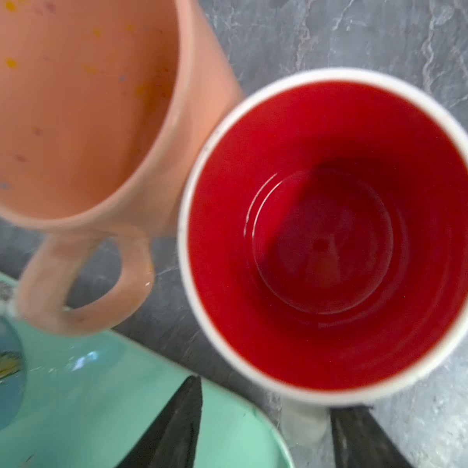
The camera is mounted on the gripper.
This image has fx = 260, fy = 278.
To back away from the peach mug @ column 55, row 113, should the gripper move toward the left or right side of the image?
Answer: right
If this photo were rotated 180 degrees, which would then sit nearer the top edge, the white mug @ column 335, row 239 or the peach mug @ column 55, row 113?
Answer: the white mug
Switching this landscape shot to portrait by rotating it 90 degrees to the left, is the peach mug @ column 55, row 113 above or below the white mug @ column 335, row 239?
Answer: below
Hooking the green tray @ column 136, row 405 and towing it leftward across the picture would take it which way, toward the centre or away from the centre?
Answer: away from the centre
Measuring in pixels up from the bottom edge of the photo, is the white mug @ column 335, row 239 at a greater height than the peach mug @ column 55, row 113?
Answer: no
